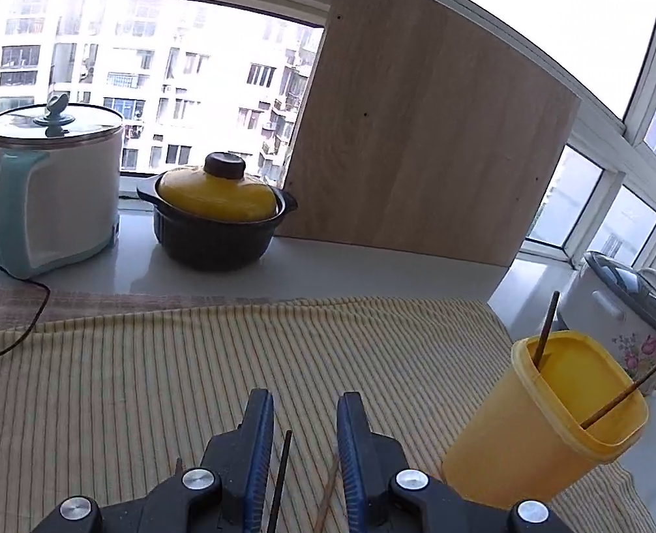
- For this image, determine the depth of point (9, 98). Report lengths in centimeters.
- 41.3 centimeters
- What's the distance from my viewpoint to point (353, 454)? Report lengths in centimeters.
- 8.5 centimeters
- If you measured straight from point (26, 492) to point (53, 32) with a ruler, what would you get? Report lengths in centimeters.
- 55.9 centimeters
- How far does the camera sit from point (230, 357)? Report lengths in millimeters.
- 353 millimeters
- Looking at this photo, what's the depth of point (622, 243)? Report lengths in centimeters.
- 127.6 centimeters
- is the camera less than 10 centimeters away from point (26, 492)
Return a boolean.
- false
